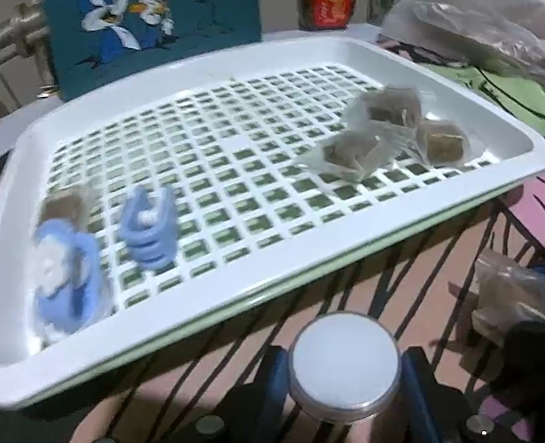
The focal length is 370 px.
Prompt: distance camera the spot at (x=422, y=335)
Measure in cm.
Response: 13.1

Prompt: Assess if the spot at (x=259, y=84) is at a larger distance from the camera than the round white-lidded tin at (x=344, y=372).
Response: yes

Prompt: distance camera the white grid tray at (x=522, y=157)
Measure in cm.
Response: 15.6

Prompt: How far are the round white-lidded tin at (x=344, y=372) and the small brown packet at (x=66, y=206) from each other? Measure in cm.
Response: 15.7

